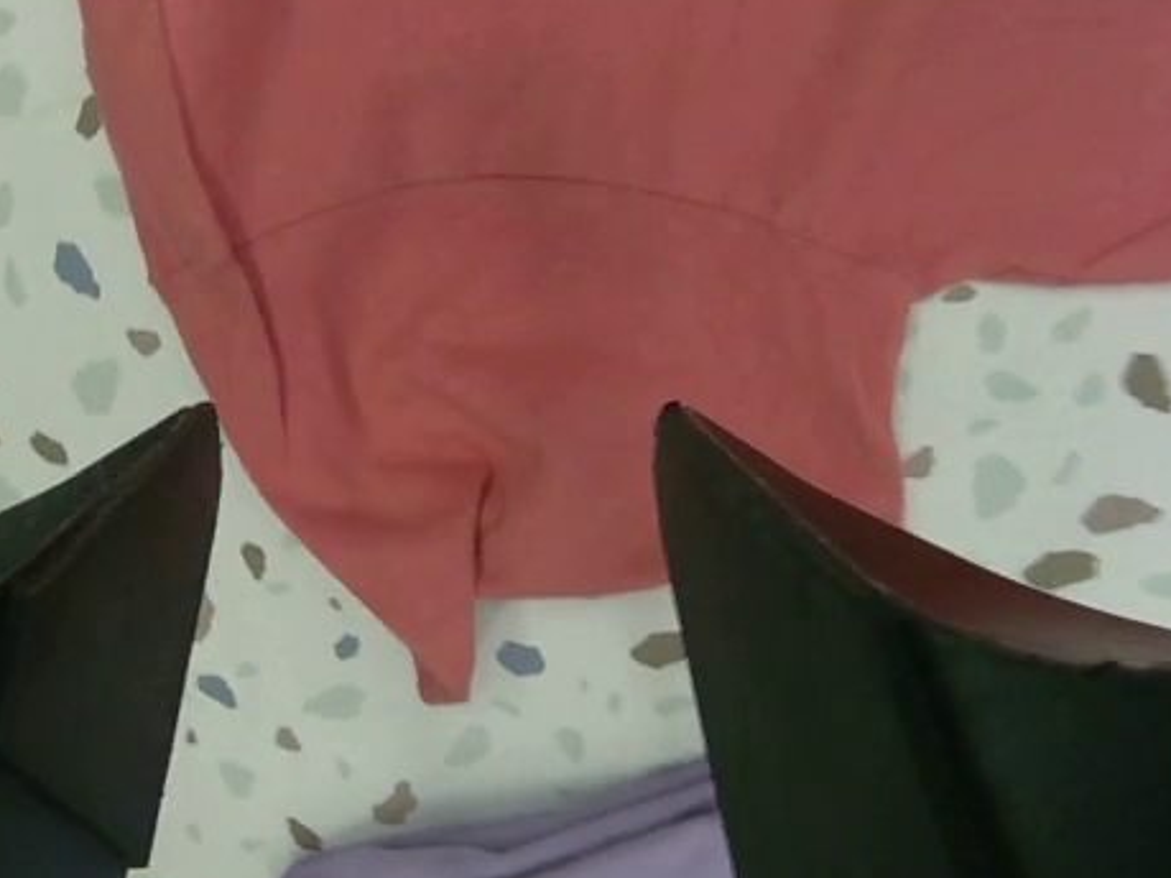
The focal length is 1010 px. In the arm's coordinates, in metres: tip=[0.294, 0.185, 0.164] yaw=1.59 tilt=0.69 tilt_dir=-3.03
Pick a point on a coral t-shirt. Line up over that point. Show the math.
Coral t-shirt: pixel (580, 44)
Going straight down, the gripper lands at: (479, 272)
Error right in the picture ≈ 0.028 m
Error up in the picture ≈ 0.065 m
Picture right, in the arm's axes = (cos(yaw), sin(yaw)) = (cos(1.59), sin(1.59)) = (-0.019, 1.000)
Picture up, in the arm's axes = (-sin(yaw), cos(yaw)) = (-1.000, -0.019)
Move = error right × picture right + error up × picture up = 0.028 × (-0.019, 1.000) + 0.065 × (-1.000, -0.019) = (-0.066, 0.027) m
New position = tip + move = (0.294, 0.185) + (-0.066, 0.027) = (0.228, 0.212) m
Length of the move = √((-0.066)² + 0.027²) = 0.071 m
Lined up to begin with (within 0.02 m)? 0.071 ≥ 0.02, so no
